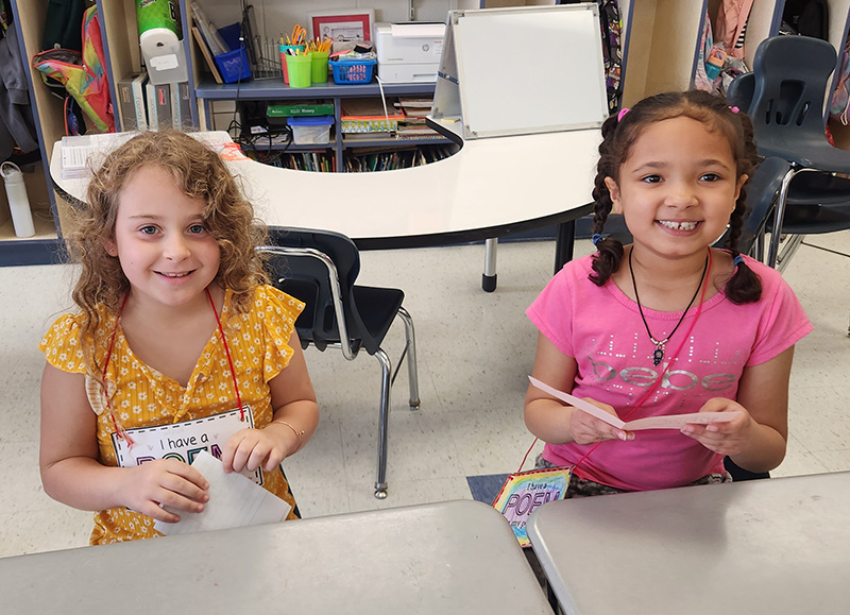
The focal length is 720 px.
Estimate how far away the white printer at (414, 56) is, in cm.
325.2
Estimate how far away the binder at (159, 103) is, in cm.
315.4
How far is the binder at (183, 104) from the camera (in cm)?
318.2
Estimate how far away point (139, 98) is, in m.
3.123
